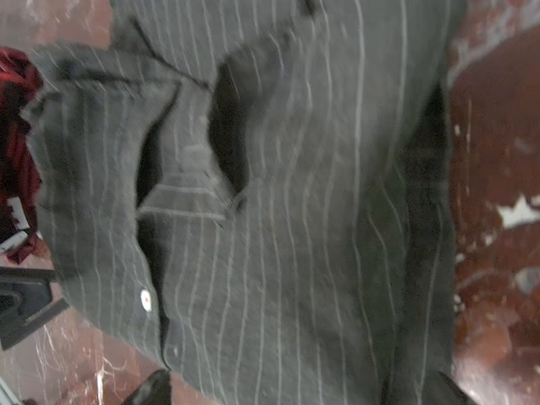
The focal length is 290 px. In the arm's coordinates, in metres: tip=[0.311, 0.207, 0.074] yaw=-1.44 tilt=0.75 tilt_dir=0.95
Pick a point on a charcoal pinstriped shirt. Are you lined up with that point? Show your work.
Charcoal pinstriped shirt: at (314, 282)
Spot straight below the gripper: (320, 359)
Gap right in the picture ≈ -0.001 m
Gap up in the picture ≈ 0.027 m
Picture right, in the arm's axes = (cos(yaw), sin(yaw)) = (cos(-1.44), sin(-1.44)) = (0.130, -0.991)
Picture up, in the arm's axes = (-sin(yaw), cos(yaw)) = (0.991, 0.130)
Move = gap right × picture right + gap up × picture up = -0.001 × (0.130, -0.991) + 0.027 × (0.991, 0.130) = (0.027, 0.005) m
New position = tip + move = (0.311, 0.207) + (0.027, 0.005) = (0.338, 0.212) m
Length of the move = √(0.027² + 0.005²) = 0.027 m
Lined up (within 0.02 m)? 0.027 ≥ 0.02, so no
